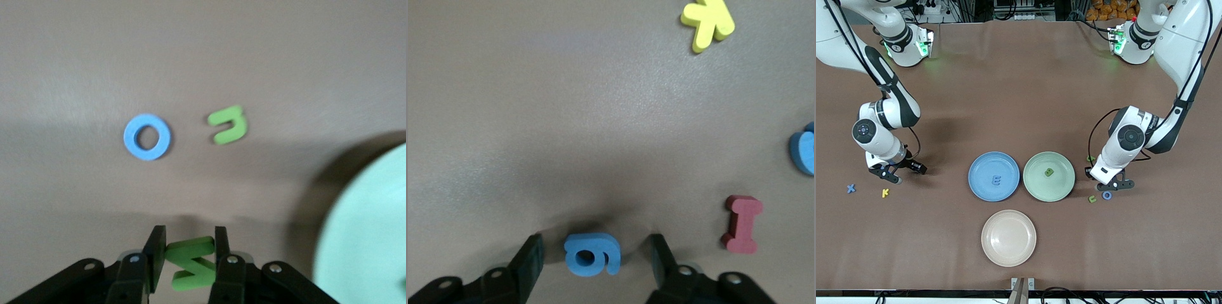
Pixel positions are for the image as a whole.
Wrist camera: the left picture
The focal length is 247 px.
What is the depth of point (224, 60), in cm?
17.5
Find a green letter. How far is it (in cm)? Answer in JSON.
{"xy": [190, 263], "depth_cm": 15.6}
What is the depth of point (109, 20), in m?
0.17
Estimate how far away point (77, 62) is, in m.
0.17
